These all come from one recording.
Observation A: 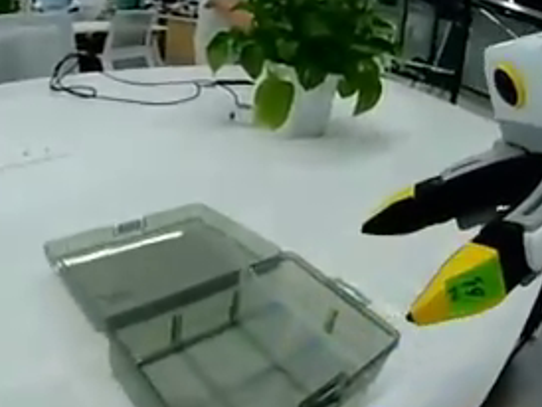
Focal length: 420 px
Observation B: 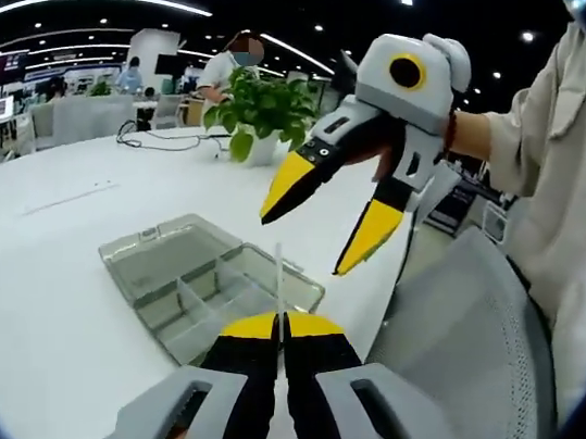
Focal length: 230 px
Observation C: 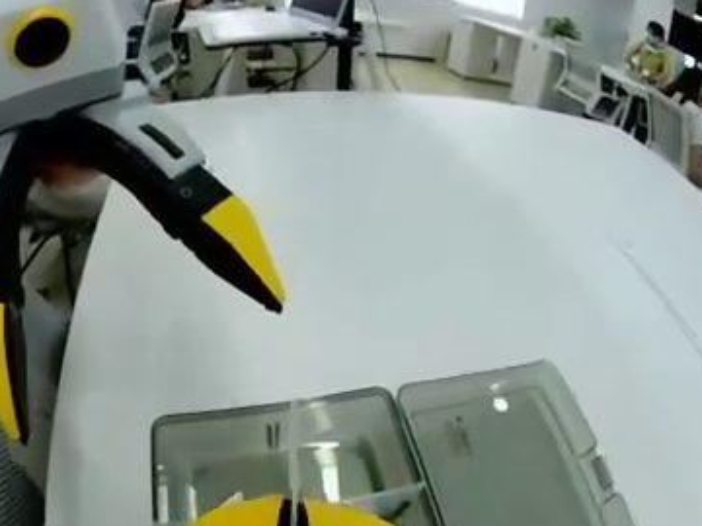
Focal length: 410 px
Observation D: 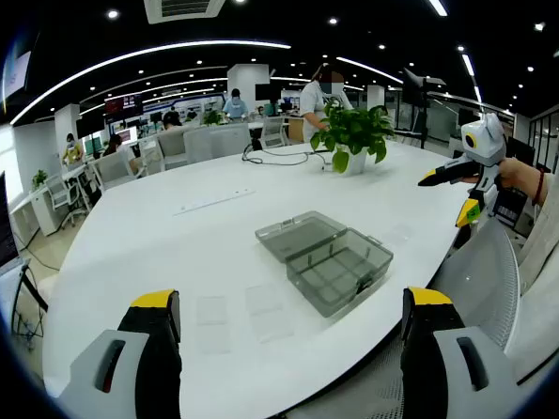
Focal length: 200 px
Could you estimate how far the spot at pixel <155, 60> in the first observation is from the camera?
That's 3.530 meters.
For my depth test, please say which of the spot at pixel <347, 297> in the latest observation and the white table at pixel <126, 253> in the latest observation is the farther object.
Probably the white table at pixel <126, 253> in the latest observation.
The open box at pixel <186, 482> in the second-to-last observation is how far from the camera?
The camera is 0.179 meters from the open box at pixel <186, 482> in the second-to-last observation.
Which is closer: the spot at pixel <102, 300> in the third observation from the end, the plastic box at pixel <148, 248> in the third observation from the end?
The closer one is the spot at pixel <102, 300> in the third observation from the end.
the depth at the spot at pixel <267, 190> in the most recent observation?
I'd estimate 0.690 meters.
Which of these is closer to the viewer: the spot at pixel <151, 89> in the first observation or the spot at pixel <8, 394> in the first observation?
The spot at pixel <8, 394> in the first observation is closest.
